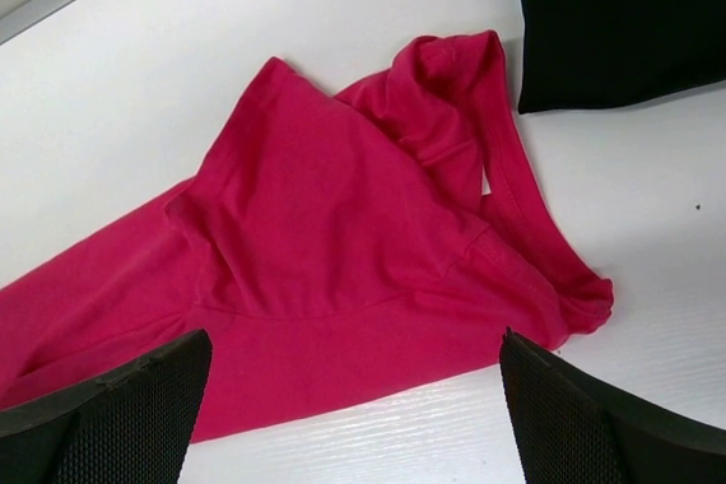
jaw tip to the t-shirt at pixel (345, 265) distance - 17 cm
